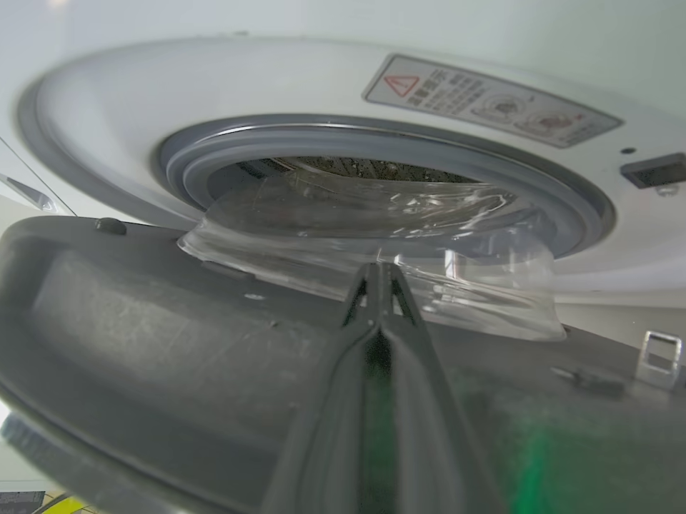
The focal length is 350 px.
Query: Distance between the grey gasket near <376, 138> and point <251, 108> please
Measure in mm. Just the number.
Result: 59
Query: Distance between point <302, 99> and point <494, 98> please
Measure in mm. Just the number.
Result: 77
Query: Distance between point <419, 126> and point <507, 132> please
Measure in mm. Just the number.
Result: 38
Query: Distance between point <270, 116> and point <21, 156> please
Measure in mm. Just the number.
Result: 192
